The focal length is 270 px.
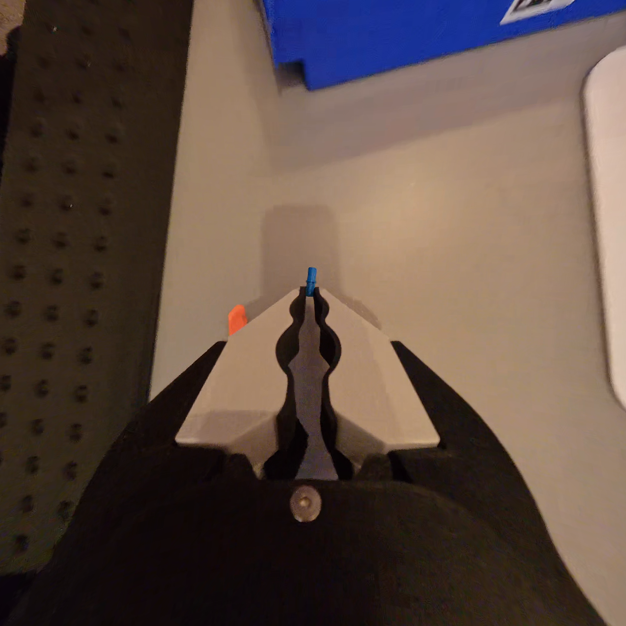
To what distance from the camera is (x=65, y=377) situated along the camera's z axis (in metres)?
0.15

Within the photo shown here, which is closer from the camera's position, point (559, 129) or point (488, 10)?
point (488, 10)

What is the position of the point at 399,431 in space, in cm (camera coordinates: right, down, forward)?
(2.1, 2.9, 6.6)

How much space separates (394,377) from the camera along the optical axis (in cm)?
8.1

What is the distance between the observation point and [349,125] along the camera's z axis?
17.6cm

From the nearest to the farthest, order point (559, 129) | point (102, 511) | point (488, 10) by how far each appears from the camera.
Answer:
point (102, 511) < point (488, 10) < point (559, 129)

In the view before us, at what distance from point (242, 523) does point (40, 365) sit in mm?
179

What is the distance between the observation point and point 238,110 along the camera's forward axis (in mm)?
179

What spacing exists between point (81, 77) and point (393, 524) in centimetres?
25.8

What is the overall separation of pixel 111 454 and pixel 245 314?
115mm

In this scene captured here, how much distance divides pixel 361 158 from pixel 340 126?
0.03 m

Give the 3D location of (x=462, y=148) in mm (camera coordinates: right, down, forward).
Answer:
(94, -103, 173)

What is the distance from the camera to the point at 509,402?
0.16 m

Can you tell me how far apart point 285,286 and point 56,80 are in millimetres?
181

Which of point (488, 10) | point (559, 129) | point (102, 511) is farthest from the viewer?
point (559, 129)

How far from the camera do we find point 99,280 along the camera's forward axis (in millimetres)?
155

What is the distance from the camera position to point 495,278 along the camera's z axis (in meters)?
0.17

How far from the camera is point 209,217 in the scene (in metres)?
0.18

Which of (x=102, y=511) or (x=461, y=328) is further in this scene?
(x=461, y=328)

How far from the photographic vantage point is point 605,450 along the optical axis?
0.16 metres

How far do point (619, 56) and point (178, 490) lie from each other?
0.31 meters

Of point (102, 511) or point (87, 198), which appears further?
point (87, 198)

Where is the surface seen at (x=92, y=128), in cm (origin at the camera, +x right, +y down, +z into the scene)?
(-12.9, -10.8, 15.9)
